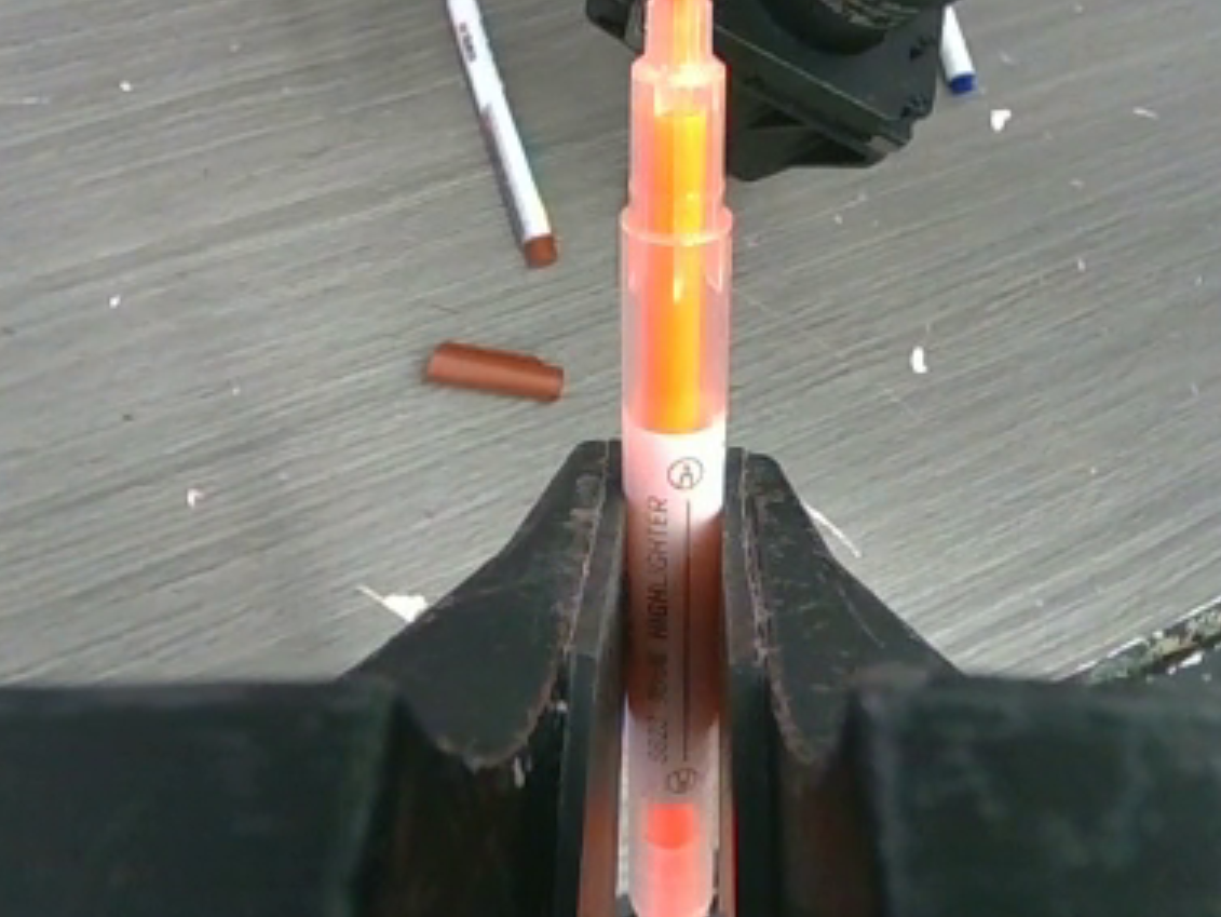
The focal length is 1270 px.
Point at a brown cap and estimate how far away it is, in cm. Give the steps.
Position in the image: (493, 374)
Endpoints: (427, 360), (564, 383)
Apparent size = sqrt((564 - 427)^2 + (383 - 360)^2) = 139 px
Physical size ≈ 4.3 cm
Depth = focal length * physical size / apparent size = 1270 * 4.3 / 139 = 39.3 cm
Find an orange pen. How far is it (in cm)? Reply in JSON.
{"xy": [681, 228], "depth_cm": 10.9}
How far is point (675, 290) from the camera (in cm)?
11.1
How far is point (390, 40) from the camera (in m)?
0.43
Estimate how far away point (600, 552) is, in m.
0.11
